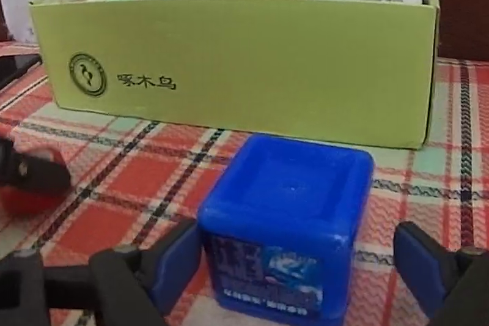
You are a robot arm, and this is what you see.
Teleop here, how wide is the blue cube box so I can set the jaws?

47 mm

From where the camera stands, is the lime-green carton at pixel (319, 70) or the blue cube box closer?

the blue cube box

